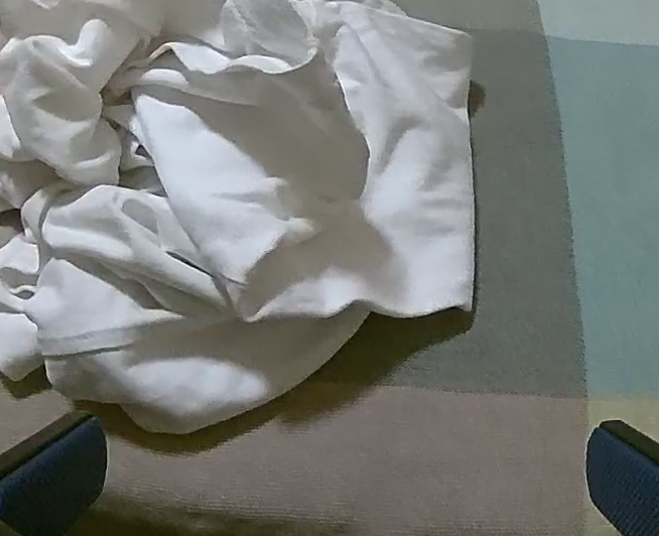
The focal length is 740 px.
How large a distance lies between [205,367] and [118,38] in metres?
0.128

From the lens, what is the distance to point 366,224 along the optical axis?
28.7cm

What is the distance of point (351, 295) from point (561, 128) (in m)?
0.172

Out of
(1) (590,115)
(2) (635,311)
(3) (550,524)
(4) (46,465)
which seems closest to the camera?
(4) (46,465)

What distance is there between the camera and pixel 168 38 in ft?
0.910

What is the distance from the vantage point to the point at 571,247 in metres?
0.315

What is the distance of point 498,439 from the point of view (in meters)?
0.262

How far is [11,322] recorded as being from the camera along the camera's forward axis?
27.3 cm

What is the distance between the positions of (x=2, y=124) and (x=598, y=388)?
0.858 ft

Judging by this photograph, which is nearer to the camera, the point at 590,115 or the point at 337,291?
the point at 337,291

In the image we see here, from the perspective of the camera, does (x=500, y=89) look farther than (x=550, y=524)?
Yes

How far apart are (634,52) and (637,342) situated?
0.206 metres

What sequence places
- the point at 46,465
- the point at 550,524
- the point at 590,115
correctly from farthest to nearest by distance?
the point at 590,115, the point at 550,524, the point at 46,465

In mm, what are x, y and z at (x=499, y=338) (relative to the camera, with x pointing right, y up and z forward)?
(66, -28, 288)

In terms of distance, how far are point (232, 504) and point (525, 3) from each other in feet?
1.140

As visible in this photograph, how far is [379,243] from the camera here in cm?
28.8

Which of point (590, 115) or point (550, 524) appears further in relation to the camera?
point (590, 115)

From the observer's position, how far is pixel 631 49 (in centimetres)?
40.6

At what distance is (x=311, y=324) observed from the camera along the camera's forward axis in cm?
26.8

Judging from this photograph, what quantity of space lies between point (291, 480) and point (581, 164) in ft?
0.672

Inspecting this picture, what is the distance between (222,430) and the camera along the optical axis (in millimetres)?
267

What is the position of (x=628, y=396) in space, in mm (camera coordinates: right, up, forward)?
(114, -50, 269)

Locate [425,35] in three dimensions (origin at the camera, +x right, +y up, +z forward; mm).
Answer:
(45, 109, 338)
